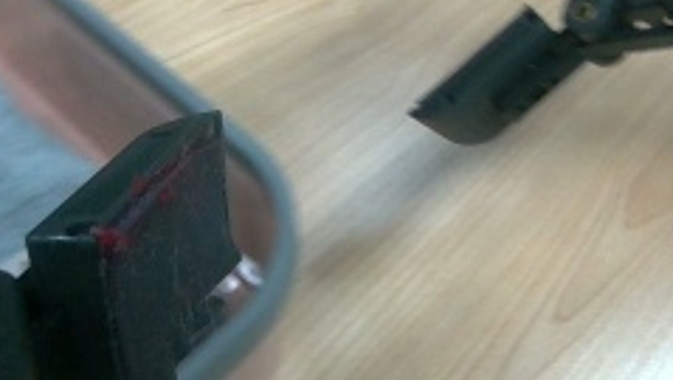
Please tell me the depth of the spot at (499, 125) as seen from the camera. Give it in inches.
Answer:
roughly 6.0 in
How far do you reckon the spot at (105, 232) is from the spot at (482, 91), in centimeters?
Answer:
roughly 10.1 cm
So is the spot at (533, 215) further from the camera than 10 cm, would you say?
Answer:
yes
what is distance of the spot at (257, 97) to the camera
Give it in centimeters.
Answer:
roughly 29.8 cm
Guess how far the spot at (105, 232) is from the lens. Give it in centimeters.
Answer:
roughly 6.7 cm
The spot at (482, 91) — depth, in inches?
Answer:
roughly 5.7 in
